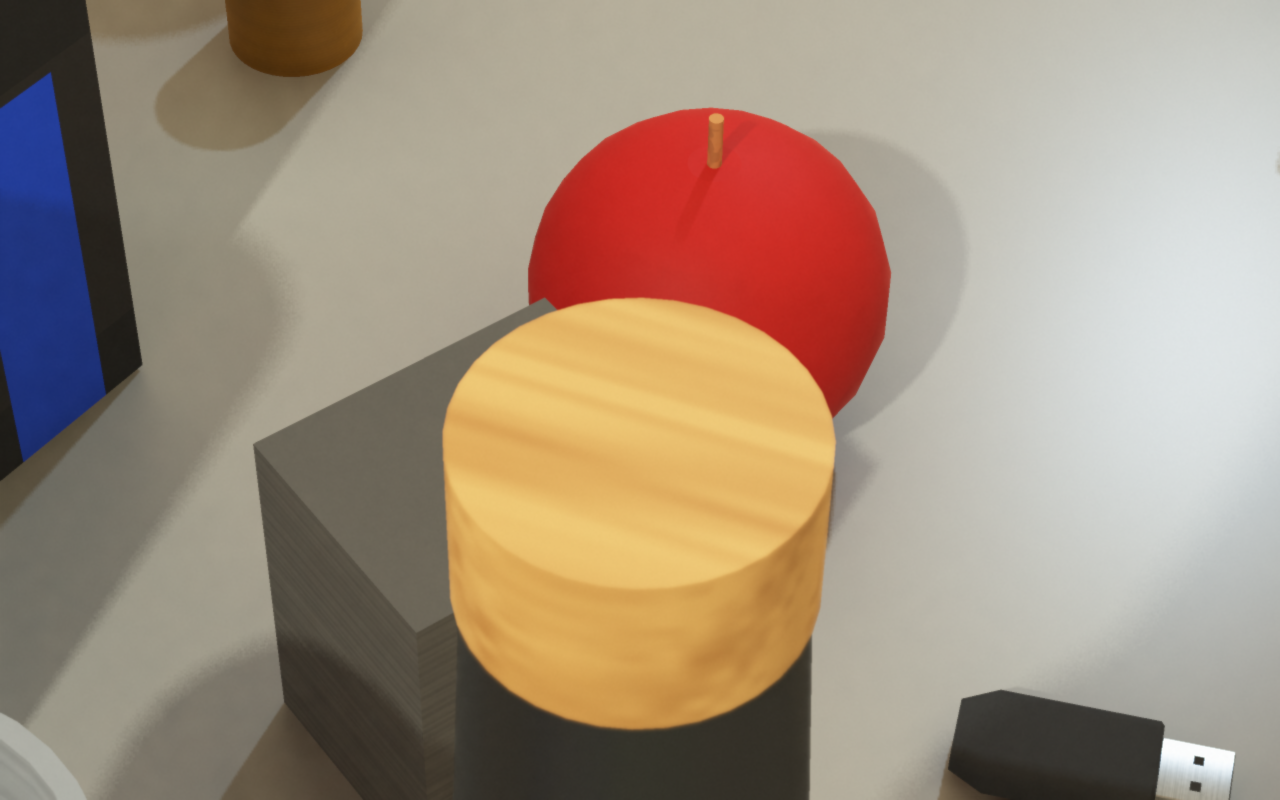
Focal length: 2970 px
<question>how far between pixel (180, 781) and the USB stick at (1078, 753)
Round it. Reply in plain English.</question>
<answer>My estimate is 15 cm.</answer>
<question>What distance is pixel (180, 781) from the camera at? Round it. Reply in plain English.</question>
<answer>Estimated at 49 cm.</answer>
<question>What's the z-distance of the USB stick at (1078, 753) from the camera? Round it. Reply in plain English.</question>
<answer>It's about 48 cm away.</answer>
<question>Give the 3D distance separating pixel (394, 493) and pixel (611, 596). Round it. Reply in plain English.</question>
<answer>Roughly 23 cm in a straight line.</answer>
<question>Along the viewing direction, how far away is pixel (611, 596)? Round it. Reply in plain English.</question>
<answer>Estimated at 22 cm.</answer>
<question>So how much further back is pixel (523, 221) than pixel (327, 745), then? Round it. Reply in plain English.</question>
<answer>Roughly 9 cm farther from the camera.</answer>
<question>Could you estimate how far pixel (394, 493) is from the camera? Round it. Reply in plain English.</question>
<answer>Roughly 44 cm from the viewpoint.</answer>
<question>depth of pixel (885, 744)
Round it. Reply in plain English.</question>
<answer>I'd say 49 cm.</answer>
